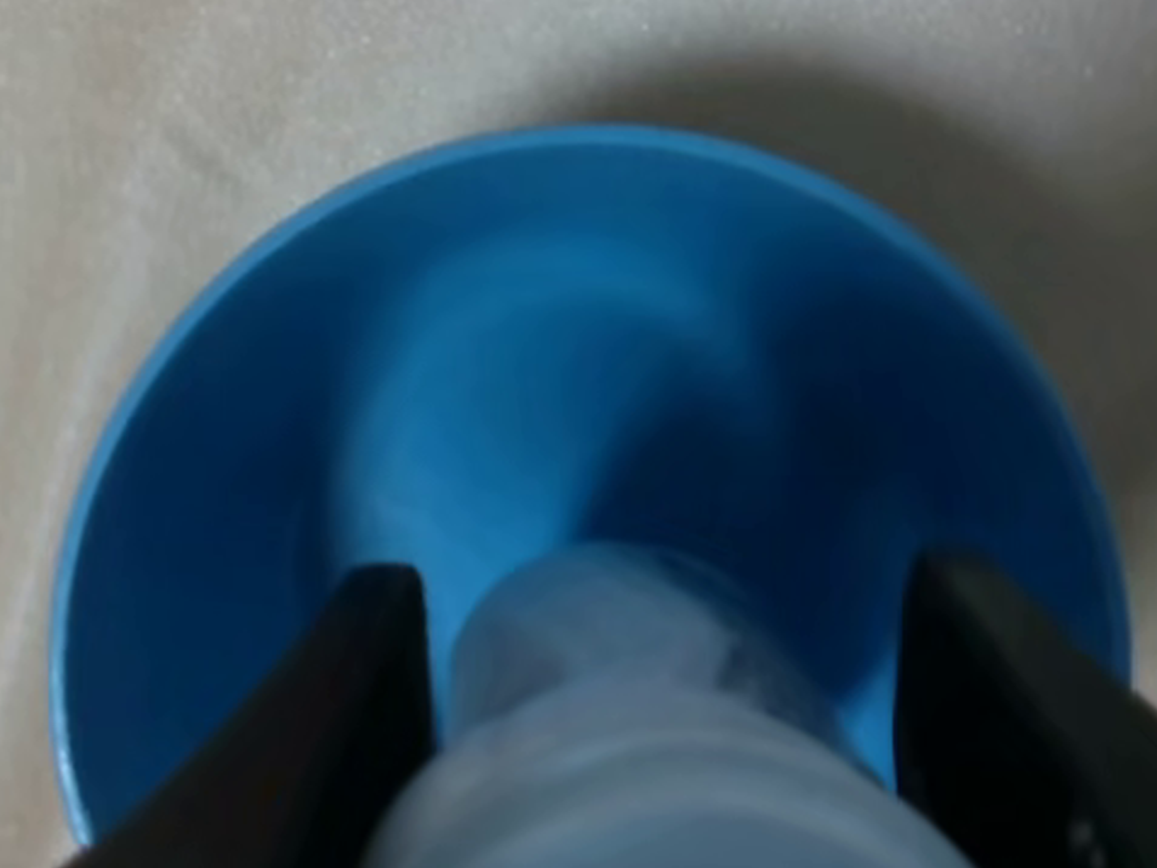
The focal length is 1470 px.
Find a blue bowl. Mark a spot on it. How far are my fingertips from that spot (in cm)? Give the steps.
Where the fingertips would meet: at (645, 667), depth ~ 12.4 cm
Blue bowl: at (204, 447), depth ~ 16.8 cm
Forward = object depth - fingertip depth = 16.8 - 12.4 = 4.4 cm
Right of the fingertips ~ -4.9 cm
Down from the fingertips ~ -1.4 cm
Straight-line distance = sqrt(forward**2 + right**2 + down**2) = sqrt(4.4**2 + (-4.9)**2 + (-1.4)**2) = 6.7 cm
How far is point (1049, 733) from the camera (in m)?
0.091
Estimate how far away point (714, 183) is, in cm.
16.3
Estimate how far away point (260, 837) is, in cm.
8.3
